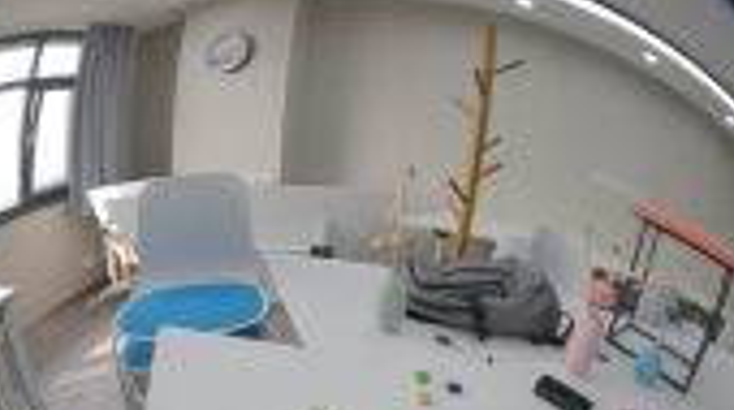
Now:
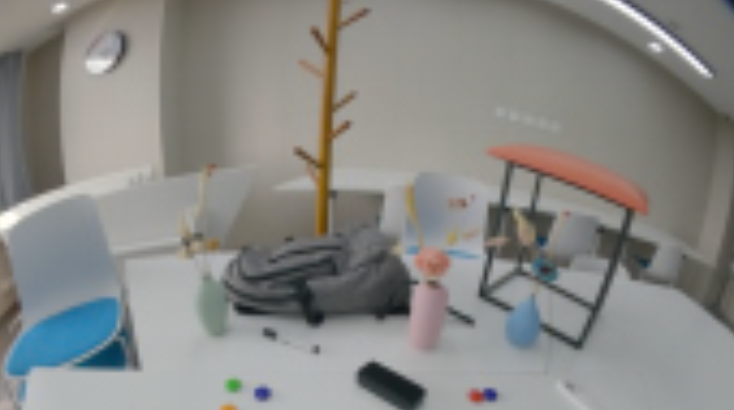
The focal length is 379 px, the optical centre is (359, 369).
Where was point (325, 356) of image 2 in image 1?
[498, 366]
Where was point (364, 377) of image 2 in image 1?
[541, 387]
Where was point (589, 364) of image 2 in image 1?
[693, 407]
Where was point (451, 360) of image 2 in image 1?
[598, 387]
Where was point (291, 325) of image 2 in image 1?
[461, 336]
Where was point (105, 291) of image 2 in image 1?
[242, 277]
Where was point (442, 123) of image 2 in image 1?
[547, 180]
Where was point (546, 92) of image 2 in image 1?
[639, 161]
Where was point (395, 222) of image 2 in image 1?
hidden
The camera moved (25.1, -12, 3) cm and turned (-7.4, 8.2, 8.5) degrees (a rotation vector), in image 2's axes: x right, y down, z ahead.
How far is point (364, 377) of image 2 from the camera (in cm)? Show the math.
Match in image 1: (541, 387)
Lens distortion: too large to triangulate
Depth by eye ≈ 71.2 cm
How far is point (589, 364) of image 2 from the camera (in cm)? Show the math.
Match in image 1: (693, 407)
Lens distortion: too large to triangulate
Depth by eye ≈ 85.2 cm
